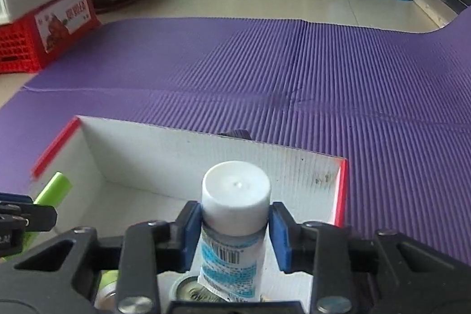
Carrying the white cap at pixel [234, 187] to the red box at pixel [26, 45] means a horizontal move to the left in the frame.
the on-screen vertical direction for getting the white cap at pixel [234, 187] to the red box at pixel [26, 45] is up
